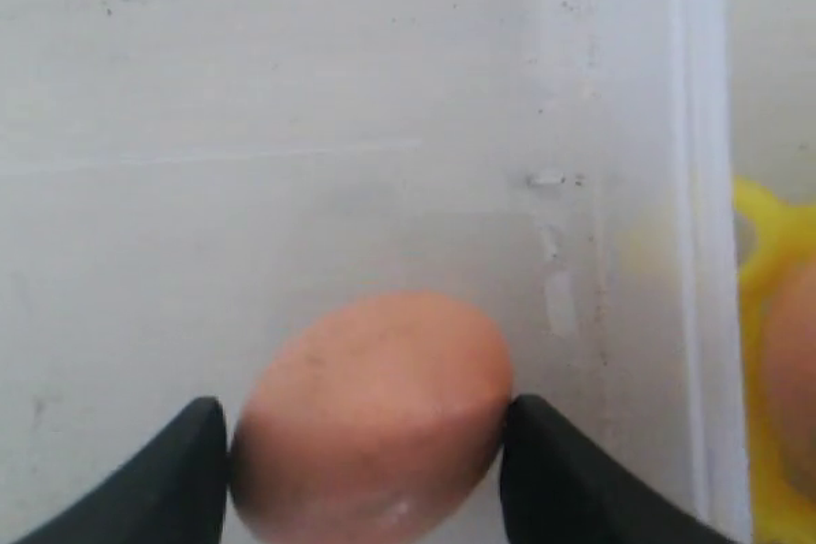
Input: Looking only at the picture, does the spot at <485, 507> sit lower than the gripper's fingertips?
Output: yes
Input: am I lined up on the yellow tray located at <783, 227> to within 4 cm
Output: no
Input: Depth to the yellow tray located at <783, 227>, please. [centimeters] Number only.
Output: 13.4
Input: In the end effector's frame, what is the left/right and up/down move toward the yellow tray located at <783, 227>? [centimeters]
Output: 8.1 to the right / 3.3 up
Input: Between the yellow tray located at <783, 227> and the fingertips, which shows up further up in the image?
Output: the yellow tray located at <783, 227>
